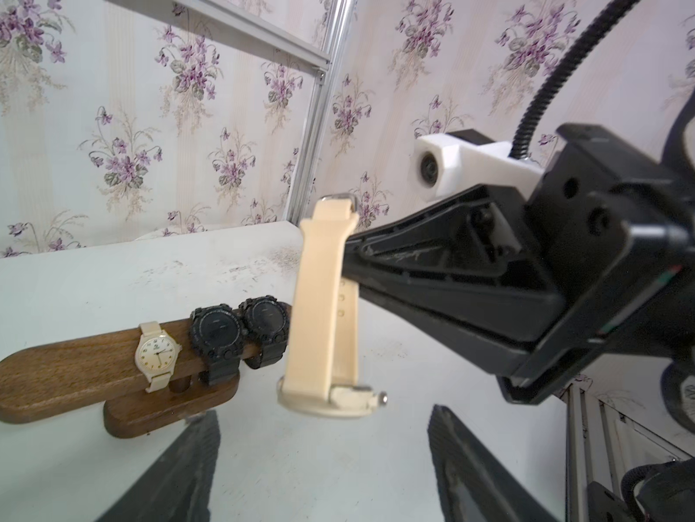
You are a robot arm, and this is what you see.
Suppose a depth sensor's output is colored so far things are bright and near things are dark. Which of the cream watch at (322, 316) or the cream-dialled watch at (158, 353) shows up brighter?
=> The cream-dialled watch
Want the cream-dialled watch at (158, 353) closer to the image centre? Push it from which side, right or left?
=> Left
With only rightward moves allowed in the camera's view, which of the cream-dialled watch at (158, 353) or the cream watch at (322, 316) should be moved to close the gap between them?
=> The cream-dialled watch
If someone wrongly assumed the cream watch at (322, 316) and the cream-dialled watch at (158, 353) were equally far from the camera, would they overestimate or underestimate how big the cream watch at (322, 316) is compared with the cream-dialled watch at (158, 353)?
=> Overestimate
